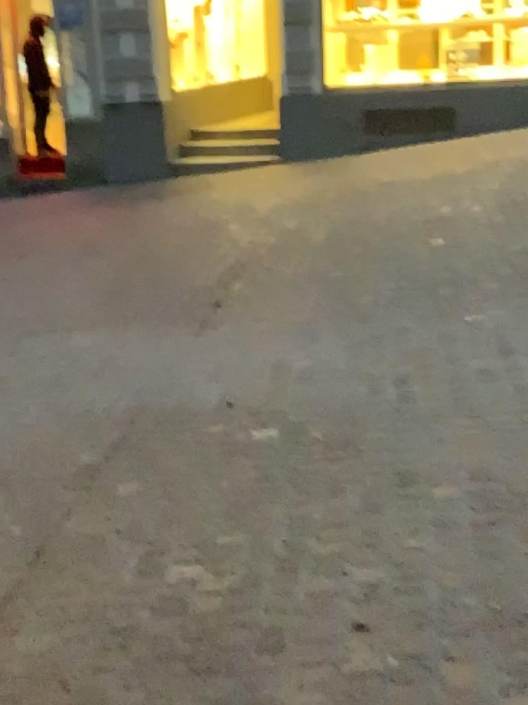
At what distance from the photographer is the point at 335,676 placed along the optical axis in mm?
2617

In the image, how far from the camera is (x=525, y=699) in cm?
241

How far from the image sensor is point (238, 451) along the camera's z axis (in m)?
4.25

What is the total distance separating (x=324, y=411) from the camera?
4565 millimetres

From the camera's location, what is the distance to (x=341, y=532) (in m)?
3.40

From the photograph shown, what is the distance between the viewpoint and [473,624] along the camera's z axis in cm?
274

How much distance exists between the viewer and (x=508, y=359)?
15.7 ft

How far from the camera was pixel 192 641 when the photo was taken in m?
2.89
